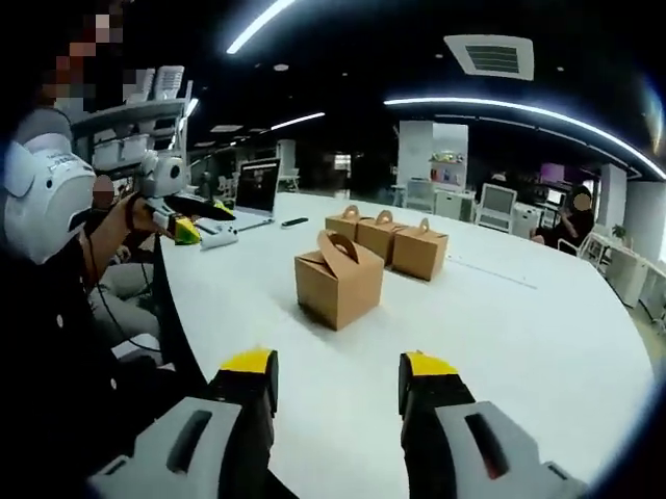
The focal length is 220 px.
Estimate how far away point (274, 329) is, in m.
0.288
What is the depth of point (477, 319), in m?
0.298
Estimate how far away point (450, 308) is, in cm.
33.6
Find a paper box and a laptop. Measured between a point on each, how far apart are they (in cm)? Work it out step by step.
Paper box: pixel (338, 278), depth ≈ 26.7 cm
Laptop: pixel (257, 181), depth ≈ 88.7 cm
Gap across the image ≈ 49.2 cm
Depth gap = 88.7 − 26.7 = 62.0 cm
Total distance = √(gap across the image² + depth gap²) = √(49.2² + 62.0²) = 79.1 cm
